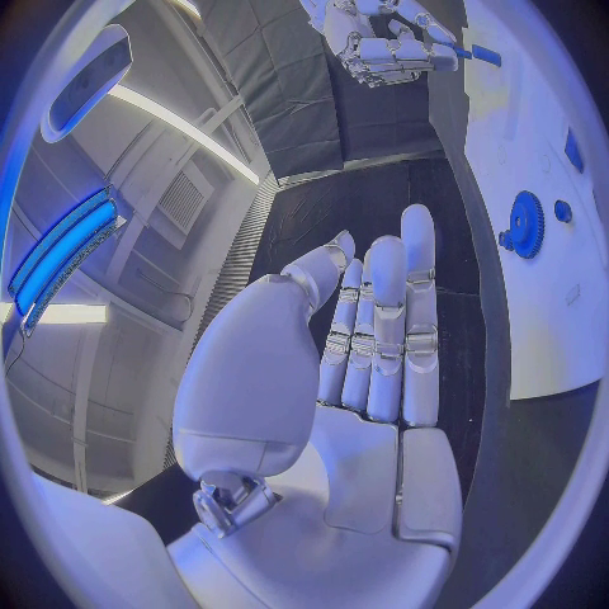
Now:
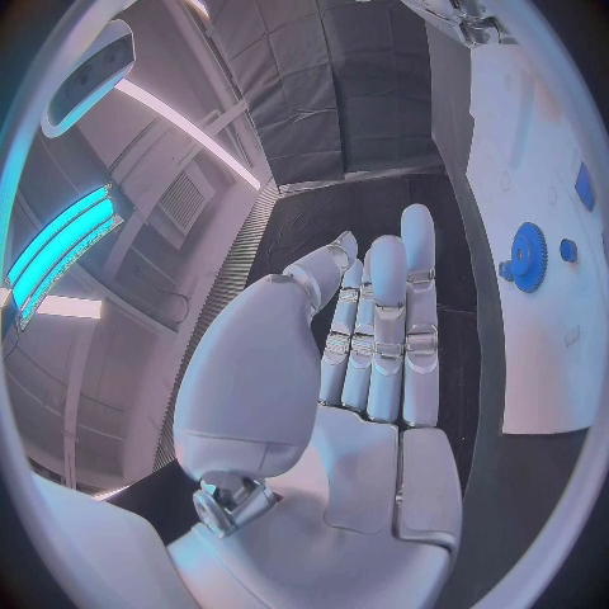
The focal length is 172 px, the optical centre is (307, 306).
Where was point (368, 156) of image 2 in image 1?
[366, 144]
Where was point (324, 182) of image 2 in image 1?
[323, 171]
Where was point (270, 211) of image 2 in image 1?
[271, 204]
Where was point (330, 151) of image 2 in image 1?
[328, 141]
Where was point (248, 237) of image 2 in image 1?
[249, 232]
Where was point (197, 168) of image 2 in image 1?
[195, 166]
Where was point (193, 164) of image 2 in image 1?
[191, 163]
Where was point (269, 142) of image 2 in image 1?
[266, 136]
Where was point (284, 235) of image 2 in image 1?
[286, 227]
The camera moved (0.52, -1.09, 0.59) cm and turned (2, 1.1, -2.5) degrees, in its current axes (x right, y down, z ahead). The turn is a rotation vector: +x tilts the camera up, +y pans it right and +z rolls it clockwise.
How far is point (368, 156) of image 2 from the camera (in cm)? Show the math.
In image 1: (366, 144)
Lens distortion: too large to triangulate
Estimated depth ≈ 96.4 cm
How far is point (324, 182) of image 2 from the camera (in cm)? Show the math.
In image 1: (323, 171)
Lens distortion: too large to triangulate
Estimated depth ≈ 121.9 cm
